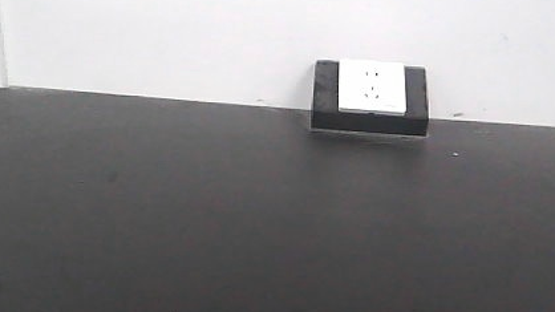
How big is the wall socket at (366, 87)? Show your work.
True span ≈ 8.3 cm
Opposite edges: (339, 87), (405, 87)
Span in pixels = 405 - 339 = 66 px
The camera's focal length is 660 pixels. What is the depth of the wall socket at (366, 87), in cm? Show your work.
Distance = focal length * true span / span in pixels = 660 * 8.3 / 66 = 83.0 cm
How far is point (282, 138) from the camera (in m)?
0.749
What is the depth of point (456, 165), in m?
0.715
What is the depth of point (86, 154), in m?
0.665
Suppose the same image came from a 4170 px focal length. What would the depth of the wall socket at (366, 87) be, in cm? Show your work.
Distance = focal length * true span / span in pixels = 4170 * 8.3 / 66 = 524.4 cm
